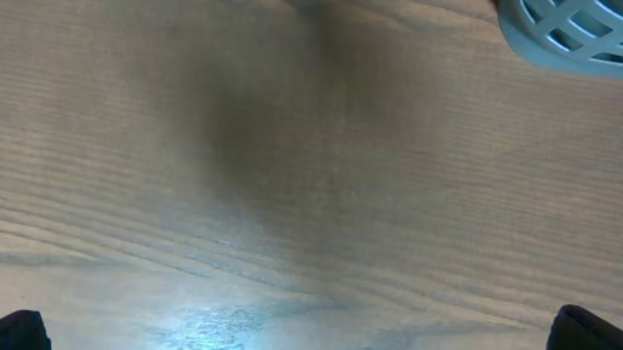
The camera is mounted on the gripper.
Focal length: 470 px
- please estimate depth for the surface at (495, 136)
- 31.4cm.
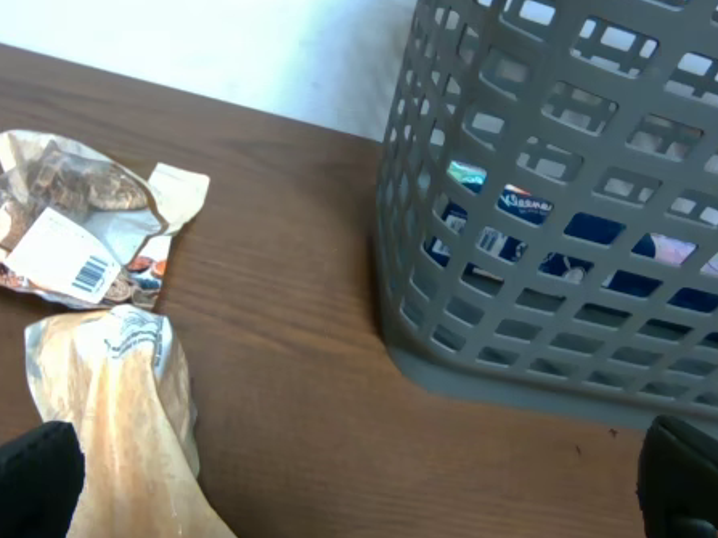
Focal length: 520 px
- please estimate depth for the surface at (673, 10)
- 16.9cm.
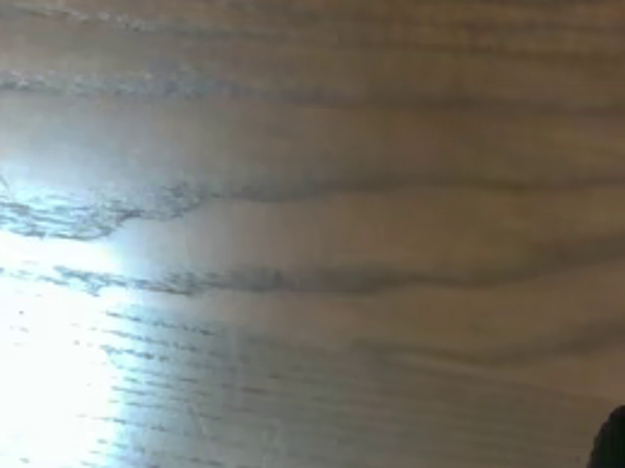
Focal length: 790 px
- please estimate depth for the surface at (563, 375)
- 20.7cm.
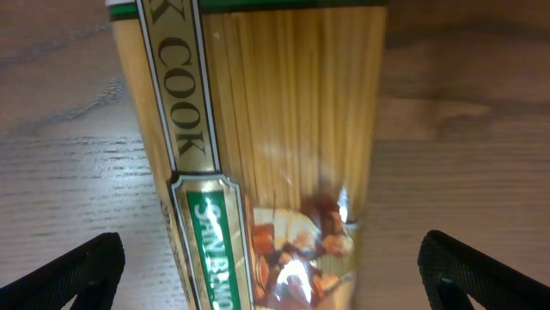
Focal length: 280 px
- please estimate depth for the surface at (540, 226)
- 15.0cm.
